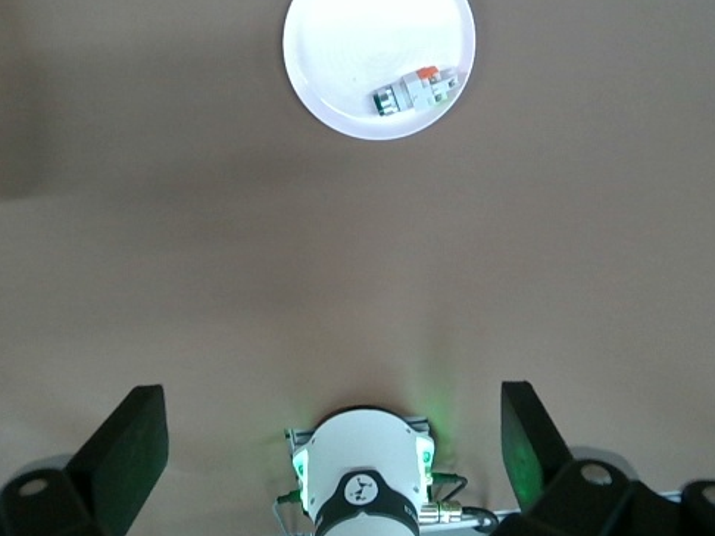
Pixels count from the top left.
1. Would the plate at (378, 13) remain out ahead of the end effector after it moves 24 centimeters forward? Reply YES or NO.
YES
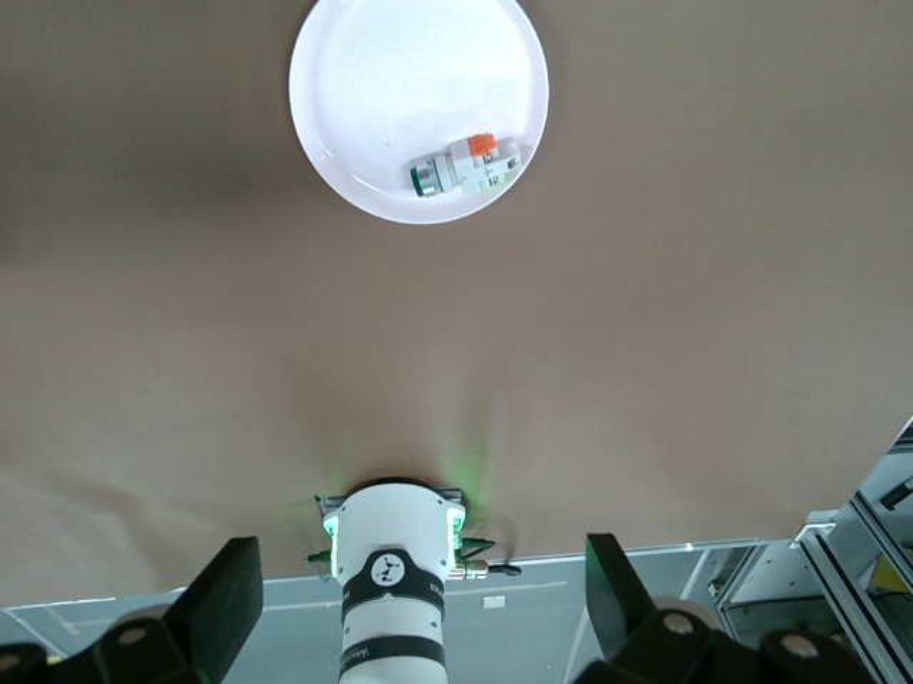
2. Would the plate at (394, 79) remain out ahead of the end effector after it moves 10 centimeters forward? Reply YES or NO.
YES
